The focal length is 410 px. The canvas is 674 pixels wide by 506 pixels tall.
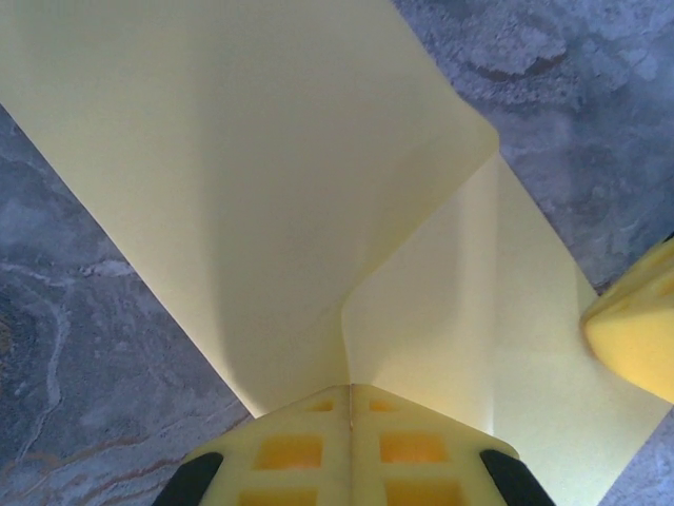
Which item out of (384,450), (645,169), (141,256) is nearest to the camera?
(384,450)

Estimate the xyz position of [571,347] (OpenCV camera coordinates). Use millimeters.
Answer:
(68, 28, 121)

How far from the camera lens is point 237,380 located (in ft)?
0.31

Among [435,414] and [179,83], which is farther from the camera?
[179,83]

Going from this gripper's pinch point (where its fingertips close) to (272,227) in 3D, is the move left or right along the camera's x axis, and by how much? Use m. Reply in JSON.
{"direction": "left", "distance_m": 0.018}

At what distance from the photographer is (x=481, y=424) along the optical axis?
0.361ft

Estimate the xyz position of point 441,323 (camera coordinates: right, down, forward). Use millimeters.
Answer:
(26, 18, 108)

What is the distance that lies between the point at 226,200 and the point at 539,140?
3.81 inches

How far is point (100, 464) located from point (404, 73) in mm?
120

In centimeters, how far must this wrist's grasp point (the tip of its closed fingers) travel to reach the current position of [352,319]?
2.1

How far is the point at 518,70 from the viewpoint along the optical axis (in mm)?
129

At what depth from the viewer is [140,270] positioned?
0.300 ft

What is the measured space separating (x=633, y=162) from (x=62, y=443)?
7.06 inches

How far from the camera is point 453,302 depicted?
0.361 feet

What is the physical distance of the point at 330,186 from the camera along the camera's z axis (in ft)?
0.34

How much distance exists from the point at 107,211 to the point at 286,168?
1.64 inches

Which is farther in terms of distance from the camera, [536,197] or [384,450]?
[536,197]

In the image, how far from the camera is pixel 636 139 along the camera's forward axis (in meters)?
0.14

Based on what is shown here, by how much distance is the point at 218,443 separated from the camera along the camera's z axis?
6.7 cm

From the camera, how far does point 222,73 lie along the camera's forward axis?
0.327 feet

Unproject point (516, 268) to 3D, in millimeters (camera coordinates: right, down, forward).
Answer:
(50, 4, 119)

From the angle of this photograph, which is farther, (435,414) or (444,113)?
(444,113)

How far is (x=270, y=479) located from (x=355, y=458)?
13 mm

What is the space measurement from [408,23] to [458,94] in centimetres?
2.5

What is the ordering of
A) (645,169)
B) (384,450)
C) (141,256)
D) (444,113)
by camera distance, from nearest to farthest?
(384,450) → (141,256) → (444,113) → (645,169)

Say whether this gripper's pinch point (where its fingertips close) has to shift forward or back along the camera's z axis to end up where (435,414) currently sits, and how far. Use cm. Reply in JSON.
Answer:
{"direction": "back", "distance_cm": 1.8}

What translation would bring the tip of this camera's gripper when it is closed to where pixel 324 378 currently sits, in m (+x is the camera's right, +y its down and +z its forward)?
(-0.005, -0.005, 0.006)
